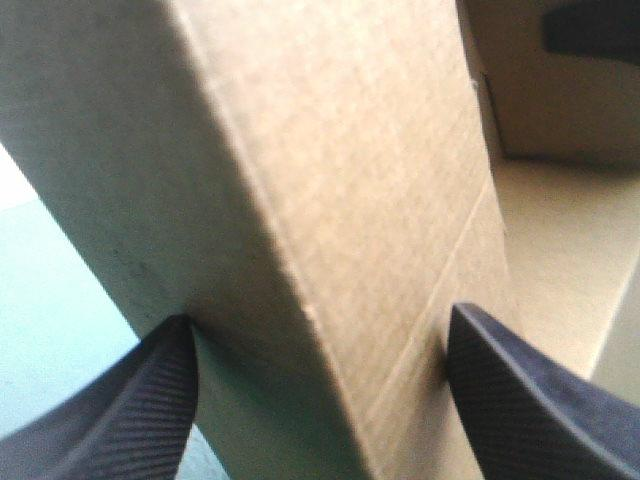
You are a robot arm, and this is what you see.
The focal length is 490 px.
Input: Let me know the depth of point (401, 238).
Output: 11.3 cm
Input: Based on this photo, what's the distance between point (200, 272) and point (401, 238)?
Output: 4.5 cm
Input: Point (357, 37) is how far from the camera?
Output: 10.2 cm
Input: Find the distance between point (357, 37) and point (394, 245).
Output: 4.5 cm
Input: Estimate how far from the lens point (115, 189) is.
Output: 10.6 cm
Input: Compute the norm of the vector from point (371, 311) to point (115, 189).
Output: 6.0 cm
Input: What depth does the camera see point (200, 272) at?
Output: 10.1 cm
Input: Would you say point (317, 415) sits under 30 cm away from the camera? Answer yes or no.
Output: yes
